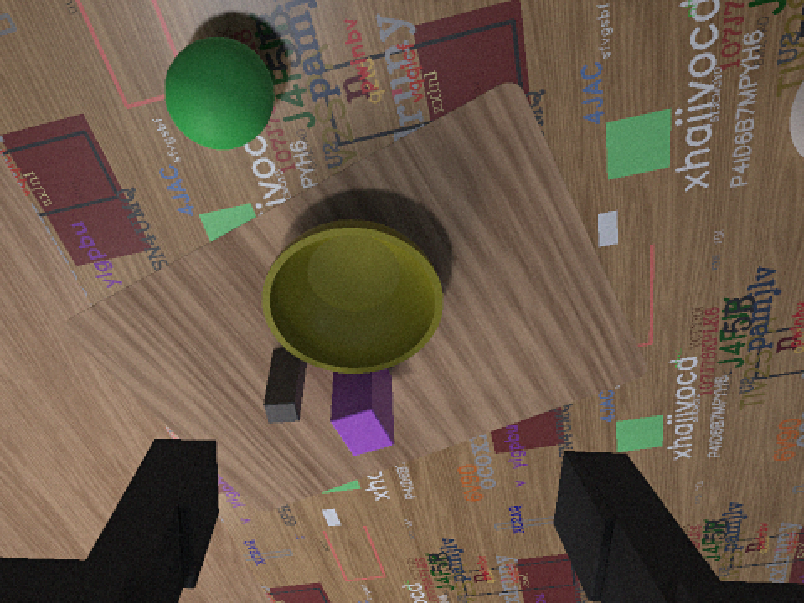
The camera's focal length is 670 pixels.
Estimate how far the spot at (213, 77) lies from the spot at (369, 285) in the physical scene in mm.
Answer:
180 mm
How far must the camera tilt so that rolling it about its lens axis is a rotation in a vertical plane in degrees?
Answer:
54 deg
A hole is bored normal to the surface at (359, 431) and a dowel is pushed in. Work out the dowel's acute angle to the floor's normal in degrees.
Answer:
0 deg
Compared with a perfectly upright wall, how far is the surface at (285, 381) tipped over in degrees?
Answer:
0 deg
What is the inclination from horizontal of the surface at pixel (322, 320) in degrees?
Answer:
48 deg
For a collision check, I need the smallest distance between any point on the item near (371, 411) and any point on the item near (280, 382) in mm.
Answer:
23 mm
